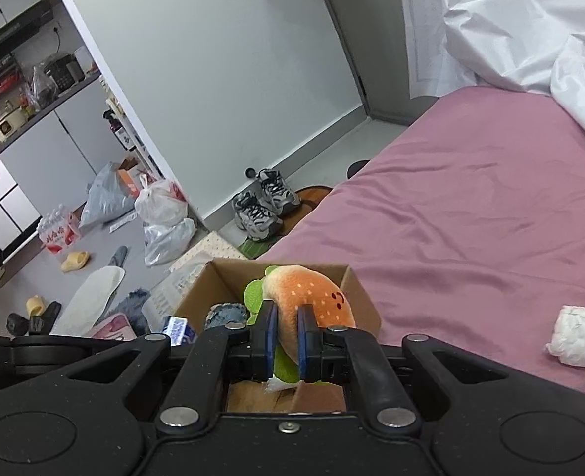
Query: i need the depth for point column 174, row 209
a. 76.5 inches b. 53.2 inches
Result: b
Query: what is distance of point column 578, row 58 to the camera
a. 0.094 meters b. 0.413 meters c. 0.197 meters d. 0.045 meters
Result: b
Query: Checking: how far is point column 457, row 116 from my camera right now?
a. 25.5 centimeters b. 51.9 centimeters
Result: b
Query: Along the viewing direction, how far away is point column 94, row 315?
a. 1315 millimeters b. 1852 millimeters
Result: a
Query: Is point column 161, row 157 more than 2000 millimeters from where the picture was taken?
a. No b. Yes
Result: a
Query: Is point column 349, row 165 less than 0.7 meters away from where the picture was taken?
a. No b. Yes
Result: a
